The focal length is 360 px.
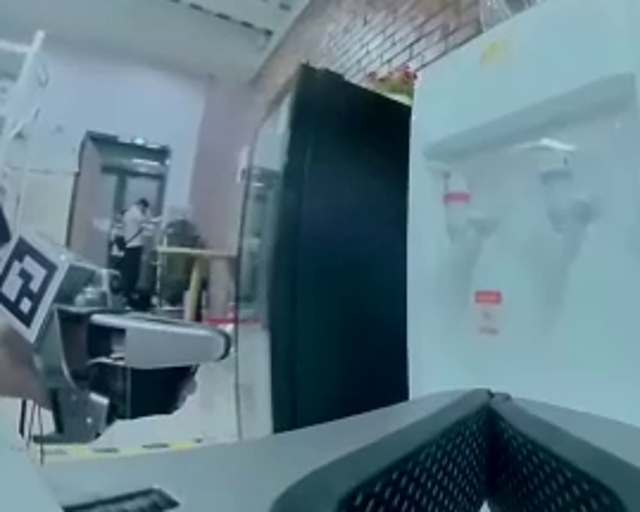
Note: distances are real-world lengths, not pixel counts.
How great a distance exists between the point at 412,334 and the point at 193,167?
3927 millimetres

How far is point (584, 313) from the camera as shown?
234 mm

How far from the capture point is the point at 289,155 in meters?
0.778

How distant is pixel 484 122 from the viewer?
30.1 centimetres

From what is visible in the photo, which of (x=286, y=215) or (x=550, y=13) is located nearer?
(x=550, y=13)

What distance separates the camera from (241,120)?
11.355 ft

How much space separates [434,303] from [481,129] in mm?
194

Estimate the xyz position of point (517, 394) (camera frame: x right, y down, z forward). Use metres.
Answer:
(0.171, 0.137, 0.295)

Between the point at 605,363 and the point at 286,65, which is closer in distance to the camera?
the point at 605,363

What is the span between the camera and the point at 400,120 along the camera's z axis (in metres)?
0.883

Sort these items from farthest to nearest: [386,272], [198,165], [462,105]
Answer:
1. [198,165]
2. [386,272]
3. [462,105]

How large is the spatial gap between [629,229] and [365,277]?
0.652 m

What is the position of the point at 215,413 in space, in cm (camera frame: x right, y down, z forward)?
(-38.5, 53.6, 132.3)

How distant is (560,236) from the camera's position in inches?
10.17

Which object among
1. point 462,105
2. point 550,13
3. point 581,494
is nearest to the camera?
point 581,494

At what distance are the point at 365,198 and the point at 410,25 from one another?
2.630 ft

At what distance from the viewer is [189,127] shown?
154.11 inches

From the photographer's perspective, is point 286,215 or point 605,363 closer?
point 605,363

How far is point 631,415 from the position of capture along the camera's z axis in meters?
0.188

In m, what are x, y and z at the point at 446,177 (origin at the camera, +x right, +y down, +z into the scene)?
(0.114, -0.074, 0.320)

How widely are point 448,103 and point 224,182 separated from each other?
11.058 ft

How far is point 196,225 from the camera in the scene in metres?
3.896

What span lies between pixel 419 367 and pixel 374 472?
1.124 feet
